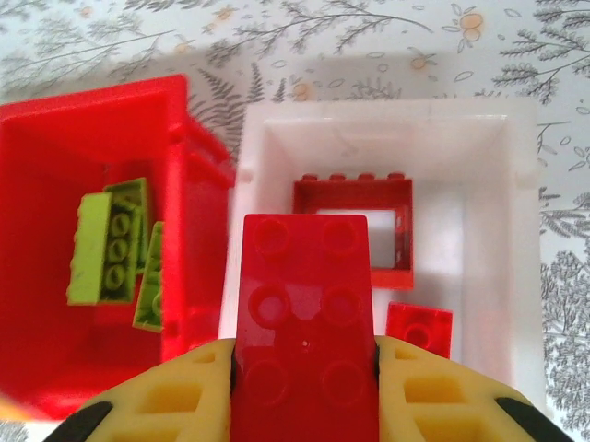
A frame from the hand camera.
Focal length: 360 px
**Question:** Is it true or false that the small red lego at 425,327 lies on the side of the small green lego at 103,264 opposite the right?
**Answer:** False.

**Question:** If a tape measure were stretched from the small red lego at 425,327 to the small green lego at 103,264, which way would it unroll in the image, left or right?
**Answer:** Left.

